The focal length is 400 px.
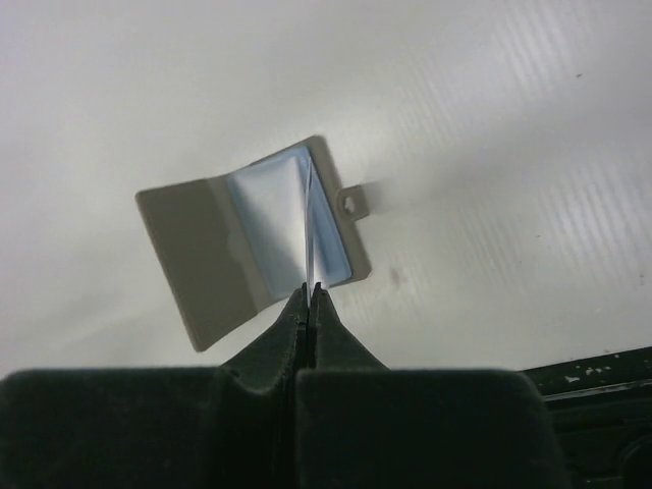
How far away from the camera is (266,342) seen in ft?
0.311

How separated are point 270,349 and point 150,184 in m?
0.280

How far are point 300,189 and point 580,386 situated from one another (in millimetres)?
224

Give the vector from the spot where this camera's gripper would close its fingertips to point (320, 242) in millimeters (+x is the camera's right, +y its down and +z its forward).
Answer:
(0, -22, 131)

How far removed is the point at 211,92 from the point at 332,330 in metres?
0.244

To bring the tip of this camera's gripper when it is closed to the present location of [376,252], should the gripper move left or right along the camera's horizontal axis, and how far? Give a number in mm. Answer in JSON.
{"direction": "right", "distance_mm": 39}

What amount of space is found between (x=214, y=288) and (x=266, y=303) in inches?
2.02

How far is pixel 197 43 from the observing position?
282 millimetres

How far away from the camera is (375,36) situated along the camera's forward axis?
242 millimetres

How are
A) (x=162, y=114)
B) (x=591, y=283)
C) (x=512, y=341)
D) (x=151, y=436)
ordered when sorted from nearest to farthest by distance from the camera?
1. (x=151, y=436)
2. (x=591, y=283)
3. (x=512, y=341)
4. (x=162, y=114)

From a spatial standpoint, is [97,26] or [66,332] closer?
[97,26]

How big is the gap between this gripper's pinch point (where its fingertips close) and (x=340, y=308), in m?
0.149

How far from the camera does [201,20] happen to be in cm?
27.7

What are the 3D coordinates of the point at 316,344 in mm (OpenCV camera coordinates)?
(-3, 23, 93)

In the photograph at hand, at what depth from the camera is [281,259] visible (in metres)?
0.294

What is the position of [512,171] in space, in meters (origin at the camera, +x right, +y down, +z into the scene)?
(0.109, -0.044, 0.235)

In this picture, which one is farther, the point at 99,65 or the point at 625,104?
the point at 99,65

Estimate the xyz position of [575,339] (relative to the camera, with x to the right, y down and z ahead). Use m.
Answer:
(0.154, 0.058, 0.247)

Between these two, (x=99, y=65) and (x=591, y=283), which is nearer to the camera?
(x=591, y=283)

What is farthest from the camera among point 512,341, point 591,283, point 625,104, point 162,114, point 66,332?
point 66,332

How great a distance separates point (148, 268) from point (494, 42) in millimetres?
311

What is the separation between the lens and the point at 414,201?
25.9 cm

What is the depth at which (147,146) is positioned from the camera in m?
0.317

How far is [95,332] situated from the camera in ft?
1.287

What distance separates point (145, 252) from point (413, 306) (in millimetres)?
231

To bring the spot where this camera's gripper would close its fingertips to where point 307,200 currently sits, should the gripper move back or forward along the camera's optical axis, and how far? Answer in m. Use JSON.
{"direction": "forward", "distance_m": 0.127}

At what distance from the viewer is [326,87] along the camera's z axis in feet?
0.851
